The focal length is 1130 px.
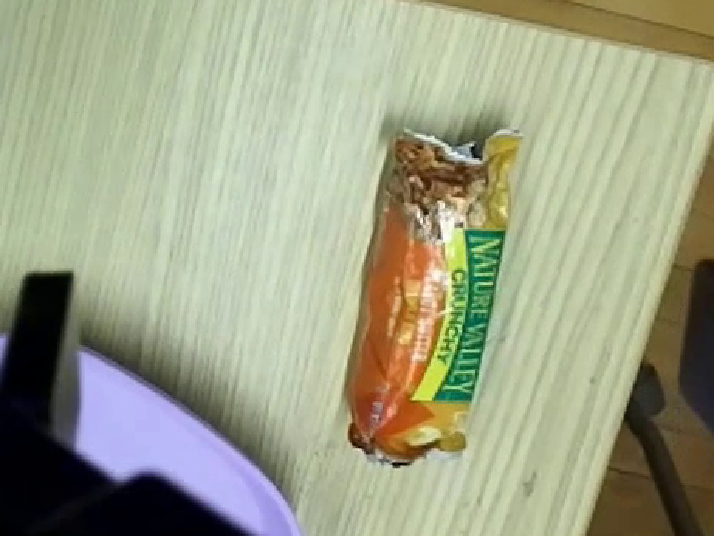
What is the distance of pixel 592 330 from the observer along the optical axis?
0.456 metres

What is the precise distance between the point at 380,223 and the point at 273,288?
47 mm

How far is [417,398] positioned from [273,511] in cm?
6.9

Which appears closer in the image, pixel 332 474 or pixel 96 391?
pixel 96 391

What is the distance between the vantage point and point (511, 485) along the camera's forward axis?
47.1 cm

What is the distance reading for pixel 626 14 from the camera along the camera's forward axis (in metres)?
1.166

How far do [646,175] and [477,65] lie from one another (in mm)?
77

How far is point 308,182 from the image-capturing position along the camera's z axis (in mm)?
418

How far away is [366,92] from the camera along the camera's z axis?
0.411m

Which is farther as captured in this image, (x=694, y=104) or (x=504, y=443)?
(x=504, y=443)

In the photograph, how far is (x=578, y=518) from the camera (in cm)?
48.0

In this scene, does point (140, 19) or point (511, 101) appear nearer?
point (140, 19)

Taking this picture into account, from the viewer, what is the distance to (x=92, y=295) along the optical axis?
16.43 inches

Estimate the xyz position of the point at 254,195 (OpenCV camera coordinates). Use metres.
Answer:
(-0.038, -0.027, 0.416)

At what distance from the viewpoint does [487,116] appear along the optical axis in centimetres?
42.2

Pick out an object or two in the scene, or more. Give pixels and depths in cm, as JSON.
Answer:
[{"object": "square purple plastic plate", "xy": [180, 439], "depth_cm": 43.8}]

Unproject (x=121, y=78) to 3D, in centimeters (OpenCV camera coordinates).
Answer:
(-8.4, -6.8, 39.4)

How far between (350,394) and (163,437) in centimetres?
7.4
